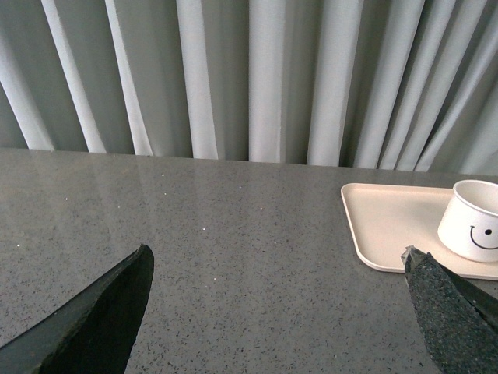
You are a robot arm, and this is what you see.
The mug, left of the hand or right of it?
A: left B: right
B
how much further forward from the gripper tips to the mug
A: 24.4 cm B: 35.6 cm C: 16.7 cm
A
